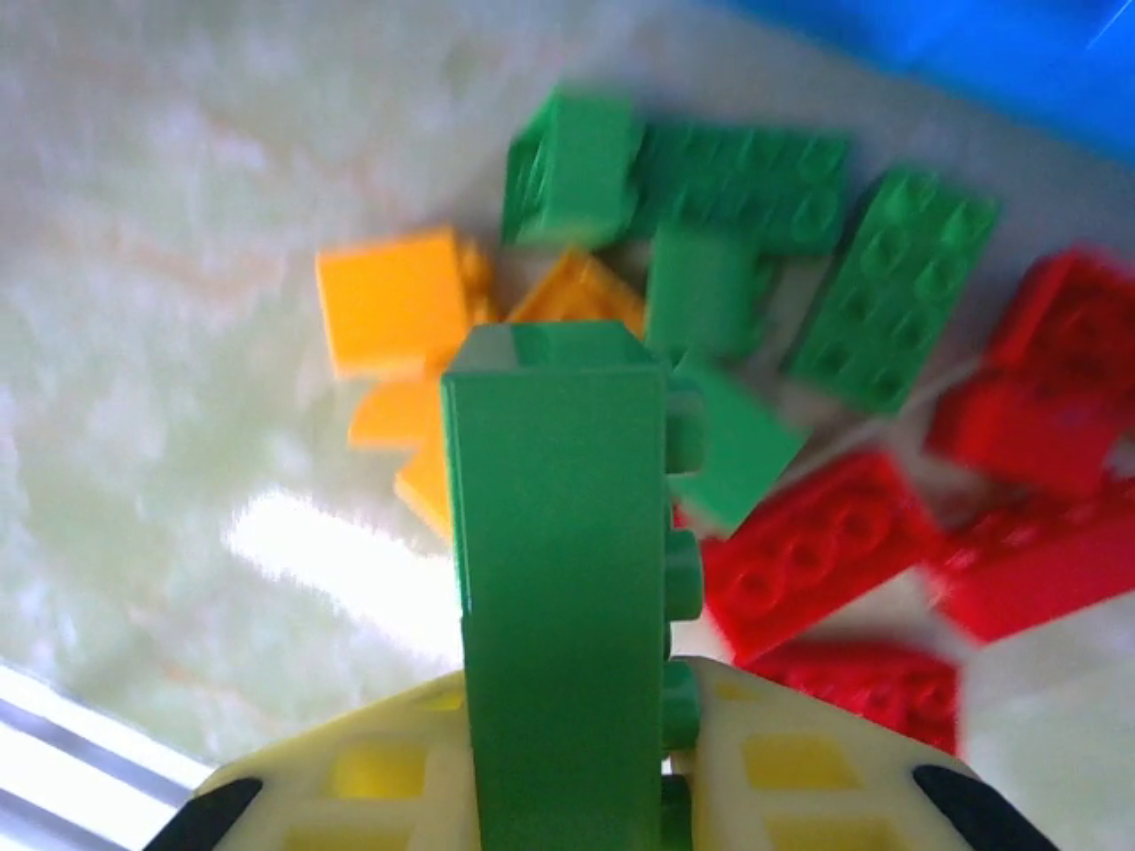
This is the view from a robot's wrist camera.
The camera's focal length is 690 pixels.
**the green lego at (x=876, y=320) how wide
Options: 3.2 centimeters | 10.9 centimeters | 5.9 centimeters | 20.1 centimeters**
3.2 centimeters

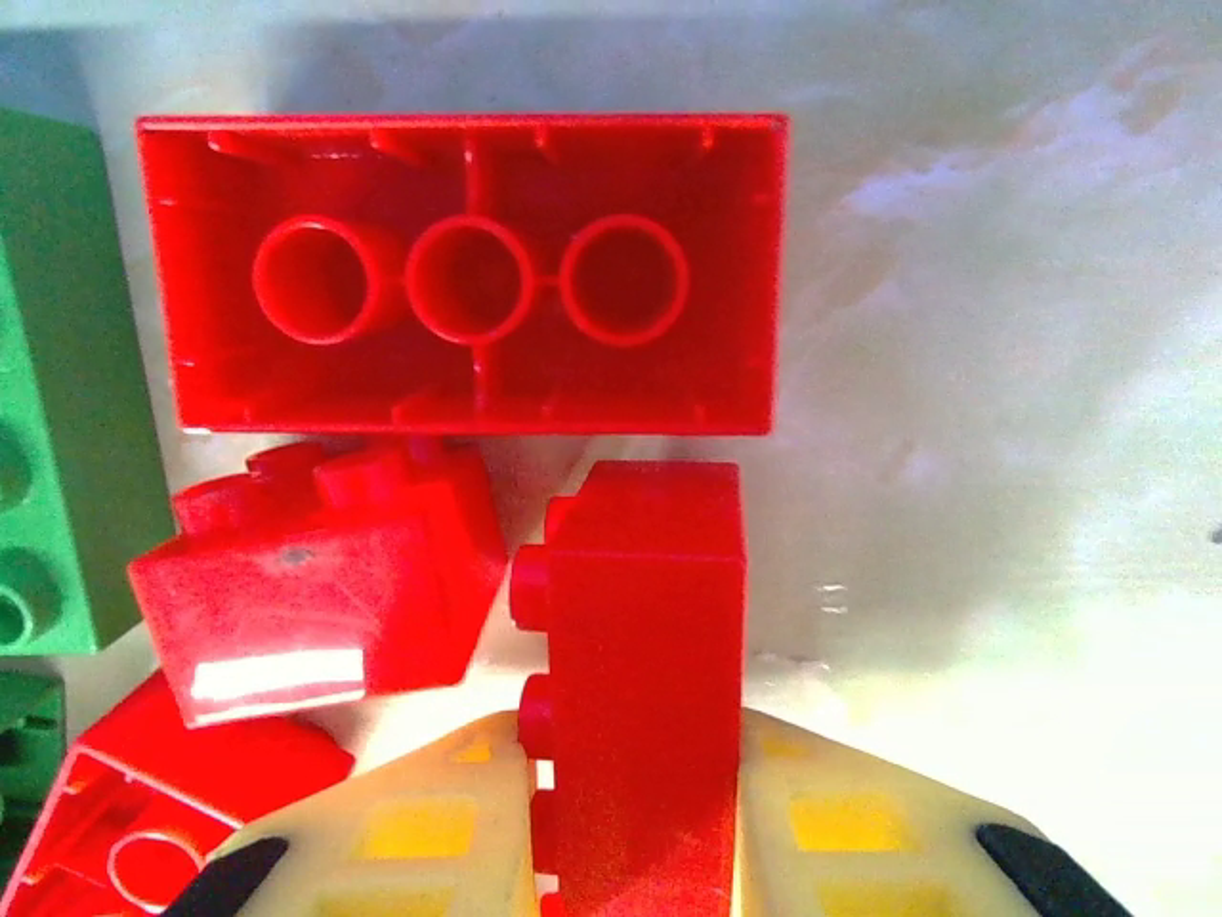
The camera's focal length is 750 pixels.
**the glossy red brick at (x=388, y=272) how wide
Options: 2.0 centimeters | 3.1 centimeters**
3.1 centimeters

